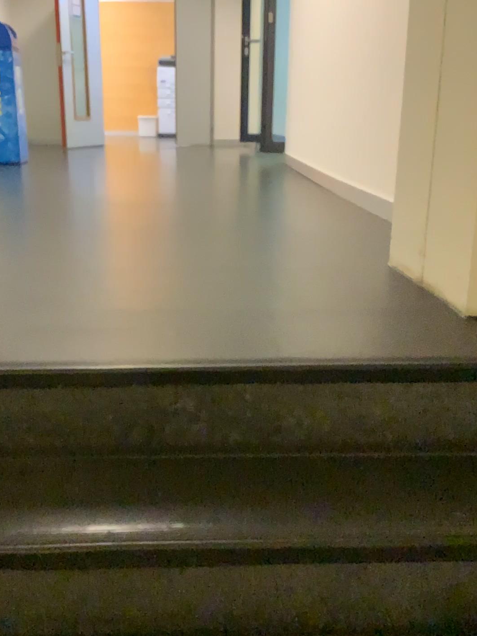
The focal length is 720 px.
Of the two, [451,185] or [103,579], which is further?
[451,185]

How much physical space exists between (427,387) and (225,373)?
357 mm

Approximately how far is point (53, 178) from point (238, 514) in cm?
339

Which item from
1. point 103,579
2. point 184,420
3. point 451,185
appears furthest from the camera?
point 451,185

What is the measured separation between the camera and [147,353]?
1.29 metres

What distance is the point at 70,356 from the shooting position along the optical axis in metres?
1.27

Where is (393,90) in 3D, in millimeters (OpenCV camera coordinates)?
(597, -875, 2804)

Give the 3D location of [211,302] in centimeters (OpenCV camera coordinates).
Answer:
(-6, -3, 166)

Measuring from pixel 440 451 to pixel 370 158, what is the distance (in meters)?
2.07

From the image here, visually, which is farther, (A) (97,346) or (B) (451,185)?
(B) (451,185)

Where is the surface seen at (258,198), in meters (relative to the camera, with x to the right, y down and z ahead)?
(0.10, -0.58, 3.51)

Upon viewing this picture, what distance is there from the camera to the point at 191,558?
104cm

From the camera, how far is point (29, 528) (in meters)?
1.05

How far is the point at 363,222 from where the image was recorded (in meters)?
2.90

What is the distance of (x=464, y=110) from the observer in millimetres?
1555

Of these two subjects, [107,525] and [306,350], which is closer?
[107,525]

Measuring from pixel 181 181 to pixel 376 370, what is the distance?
9.85 ft

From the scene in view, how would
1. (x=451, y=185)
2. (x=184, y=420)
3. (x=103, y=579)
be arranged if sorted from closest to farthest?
1. (x=103, y=579)
2. (x=184, y=420)
3. (x=451, y=185)

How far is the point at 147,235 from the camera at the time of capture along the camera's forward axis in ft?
8.21

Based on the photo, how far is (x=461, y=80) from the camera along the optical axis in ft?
5.18

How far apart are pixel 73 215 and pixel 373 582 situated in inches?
85.3

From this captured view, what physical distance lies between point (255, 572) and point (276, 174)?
3785 mm

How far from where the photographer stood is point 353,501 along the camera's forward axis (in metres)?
1.16
